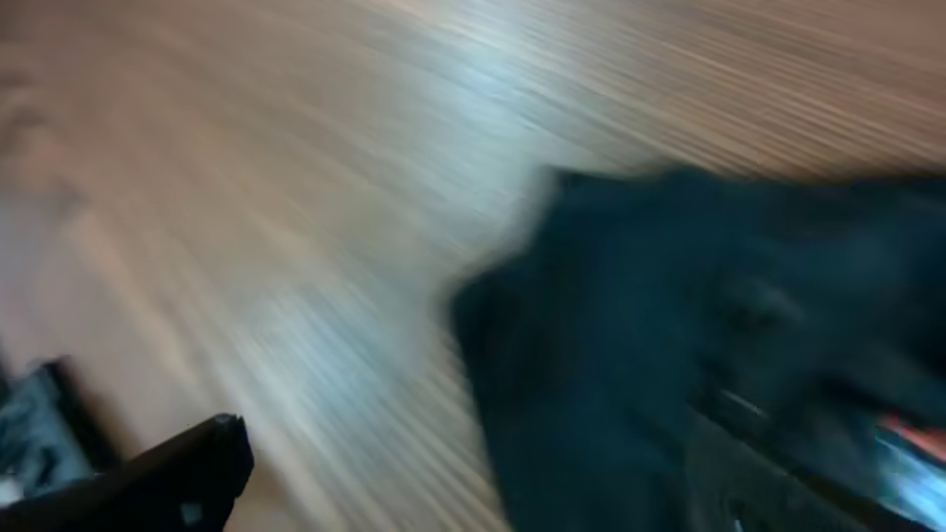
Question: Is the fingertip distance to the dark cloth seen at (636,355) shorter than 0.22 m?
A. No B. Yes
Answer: B. Yes

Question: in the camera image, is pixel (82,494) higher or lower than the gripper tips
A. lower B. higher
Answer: A. lower

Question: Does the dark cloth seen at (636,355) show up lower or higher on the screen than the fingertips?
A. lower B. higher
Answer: B. higher

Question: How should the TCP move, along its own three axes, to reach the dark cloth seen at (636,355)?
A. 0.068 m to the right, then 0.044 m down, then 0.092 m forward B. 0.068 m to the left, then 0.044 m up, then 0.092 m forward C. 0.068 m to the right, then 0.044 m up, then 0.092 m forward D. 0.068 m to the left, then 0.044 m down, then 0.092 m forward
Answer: A. 0.068 m to the right, then 0.044 m down, then 0.092 m forward

